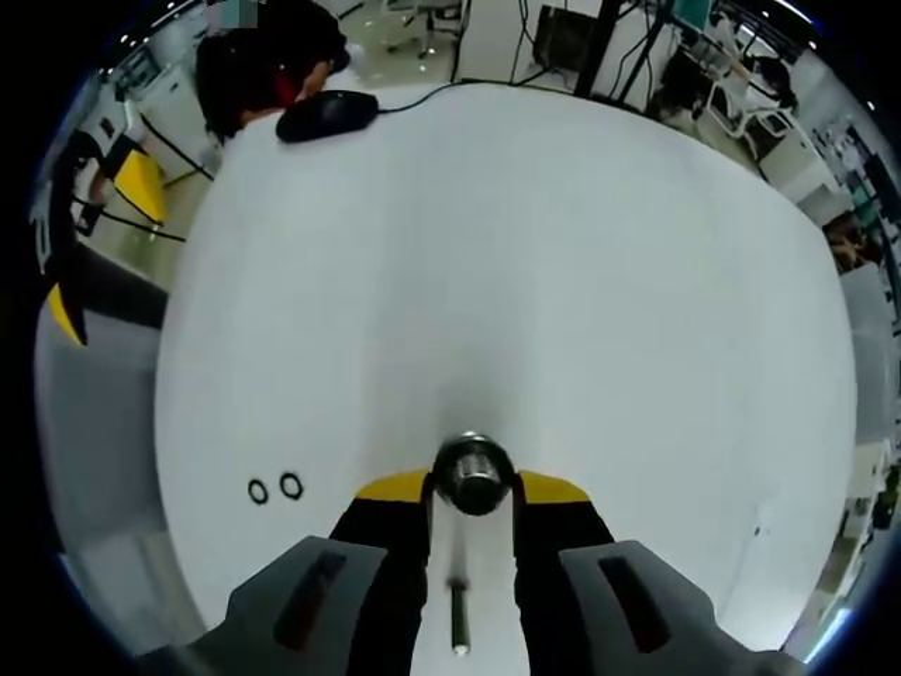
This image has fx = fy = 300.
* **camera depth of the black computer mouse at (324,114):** 7.4 inches.
